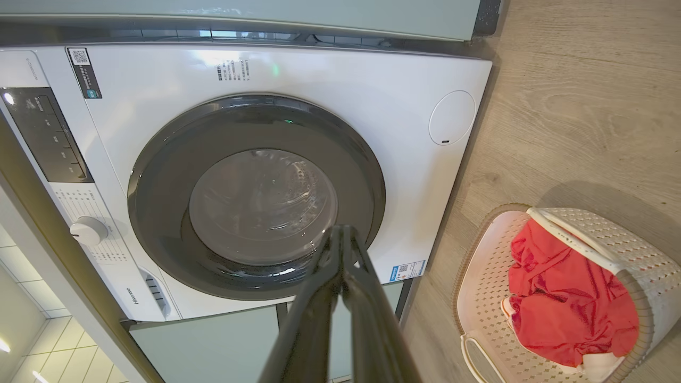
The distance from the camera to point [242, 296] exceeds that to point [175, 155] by 184 millimetres.
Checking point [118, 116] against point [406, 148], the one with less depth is point [118, 116].
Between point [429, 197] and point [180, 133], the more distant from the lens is point [429, 197].
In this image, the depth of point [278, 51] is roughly 416 millimetres.
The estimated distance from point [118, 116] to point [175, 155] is 105 millimetres.
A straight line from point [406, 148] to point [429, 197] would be 162 millimetres long.
